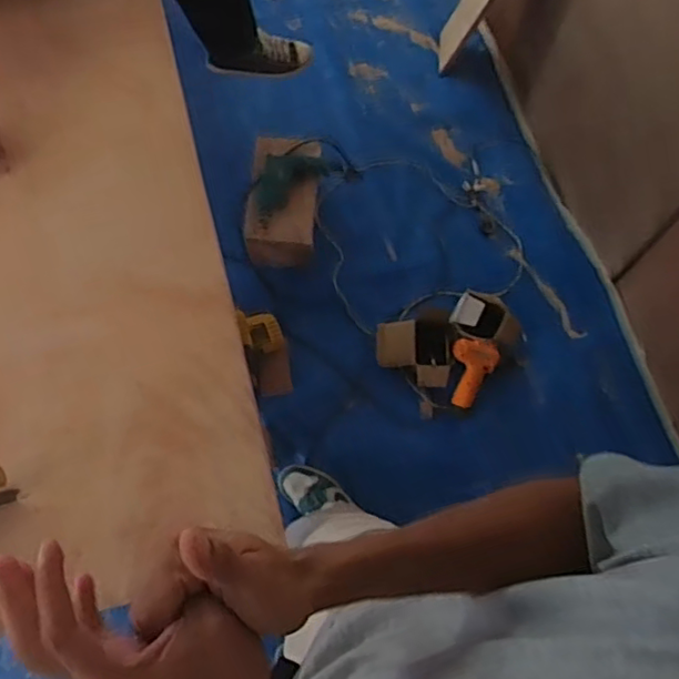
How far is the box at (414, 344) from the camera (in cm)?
177.6
